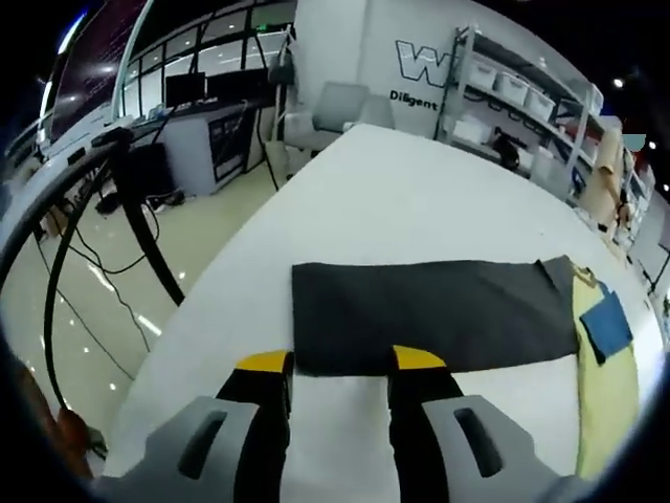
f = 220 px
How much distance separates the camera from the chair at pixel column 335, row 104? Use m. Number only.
1.589

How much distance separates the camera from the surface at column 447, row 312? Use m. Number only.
0.163

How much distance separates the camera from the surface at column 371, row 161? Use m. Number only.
0.426

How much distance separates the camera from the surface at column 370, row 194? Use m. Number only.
0.309

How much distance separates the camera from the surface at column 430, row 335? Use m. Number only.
0.147

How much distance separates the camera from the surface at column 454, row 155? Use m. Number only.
0.647

